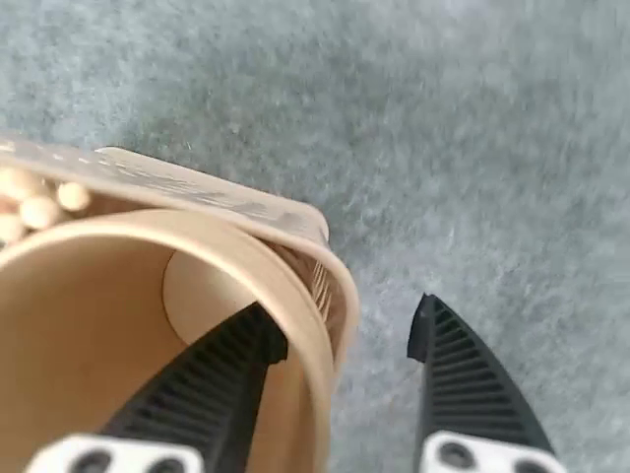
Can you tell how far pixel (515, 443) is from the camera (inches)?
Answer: Approx. 3.1 inches.
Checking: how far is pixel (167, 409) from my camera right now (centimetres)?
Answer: Approx. 8.5 centimetres.
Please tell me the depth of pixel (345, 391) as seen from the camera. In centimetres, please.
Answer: Approx. 26.6 centimetres.
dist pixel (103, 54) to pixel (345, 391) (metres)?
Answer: Approx. 0.236 metres.
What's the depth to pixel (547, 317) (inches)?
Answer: Approx. 10.3 inches.
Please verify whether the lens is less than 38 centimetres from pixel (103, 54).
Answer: Yes.
